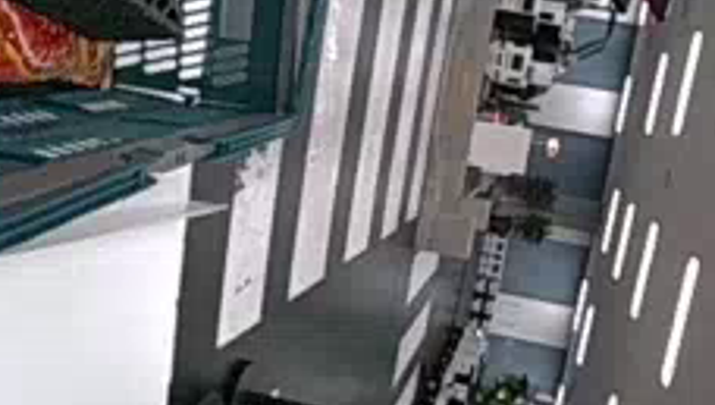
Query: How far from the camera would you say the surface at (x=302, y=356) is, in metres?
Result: 3.80 metres.
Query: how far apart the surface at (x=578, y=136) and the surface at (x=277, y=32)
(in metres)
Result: 14.65 metres.
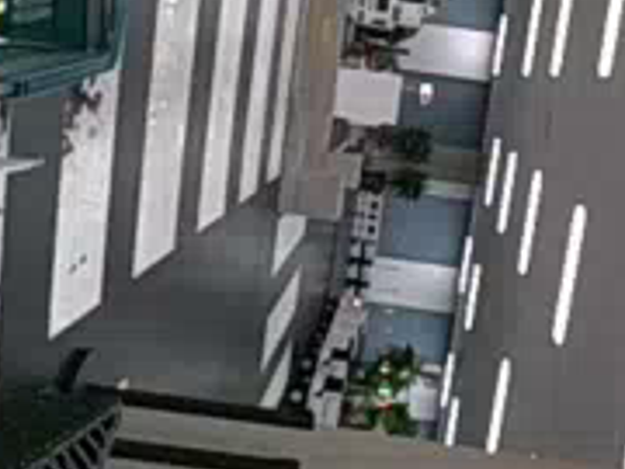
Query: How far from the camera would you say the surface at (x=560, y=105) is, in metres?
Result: 7.80 metres.
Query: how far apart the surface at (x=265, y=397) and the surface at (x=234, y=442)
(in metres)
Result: 4.50 metres.
